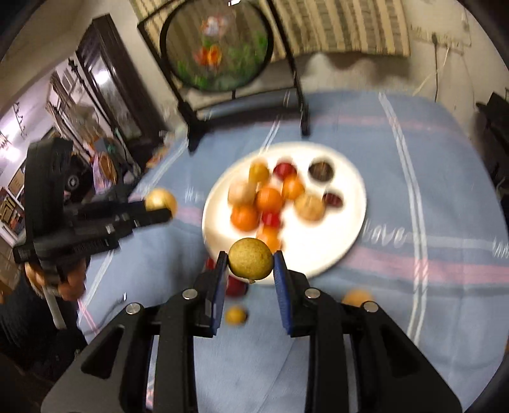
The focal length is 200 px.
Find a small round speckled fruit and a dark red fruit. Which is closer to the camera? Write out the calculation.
Small round speckled fruit: pixel (250, 258), depth ~ 11.0 cm
Dark red fruit: pixel (283, 169), depth ~ 31.4 cm
Compare the depths: 11.0 < 31.4
Answer: small round speckled fruit
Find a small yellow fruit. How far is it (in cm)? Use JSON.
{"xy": [159, 198], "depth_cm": 18.4}
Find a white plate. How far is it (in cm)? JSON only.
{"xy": [311, 248], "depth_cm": 25.0}
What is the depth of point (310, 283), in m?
0.226
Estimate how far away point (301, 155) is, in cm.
34.5
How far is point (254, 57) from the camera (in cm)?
35.2
